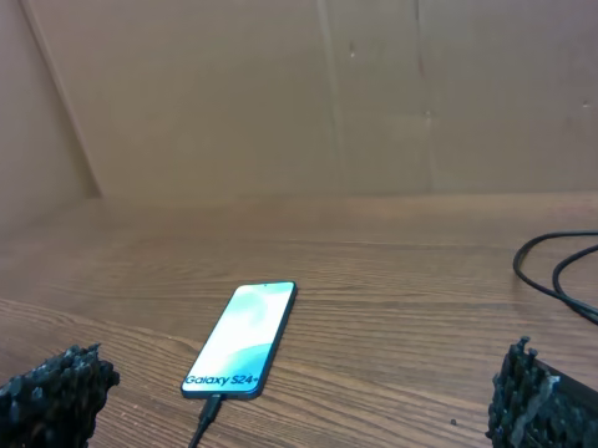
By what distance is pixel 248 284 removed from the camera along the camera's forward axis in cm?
50.1

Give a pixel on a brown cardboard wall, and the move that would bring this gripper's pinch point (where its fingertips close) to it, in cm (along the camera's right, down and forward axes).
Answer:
[409,101], offset (16.0, -21.3, 49.0)

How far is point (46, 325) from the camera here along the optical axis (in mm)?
519

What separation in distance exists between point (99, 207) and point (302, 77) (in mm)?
616

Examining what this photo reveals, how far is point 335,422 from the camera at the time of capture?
29.8 centimetres

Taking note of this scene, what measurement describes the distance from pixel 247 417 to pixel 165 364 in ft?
0.40

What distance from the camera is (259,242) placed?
605mm

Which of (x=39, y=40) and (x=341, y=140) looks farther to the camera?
(x=39, y=40)

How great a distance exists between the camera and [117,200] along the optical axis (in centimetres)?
98.3

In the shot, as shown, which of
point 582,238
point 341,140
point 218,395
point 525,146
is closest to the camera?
point 218,395

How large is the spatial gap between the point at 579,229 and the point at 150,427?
48.3 centimetres

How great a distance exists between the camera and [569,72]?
481mm

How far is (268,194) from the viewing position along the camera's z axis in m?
0.78

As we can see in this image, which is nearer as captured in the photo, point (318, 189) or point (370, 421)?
point (370, 421)

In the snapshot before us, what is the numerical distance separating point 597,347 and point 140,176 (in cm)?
90.0

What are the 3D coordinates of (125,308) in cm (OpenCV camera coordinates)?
(-22.1, 10.7, 51.7)

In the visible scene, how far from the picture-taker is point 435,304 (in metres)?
0.39

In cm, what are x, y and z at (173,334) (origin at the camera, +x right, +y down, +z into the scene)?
(-13.7, 12.1, 44.3)
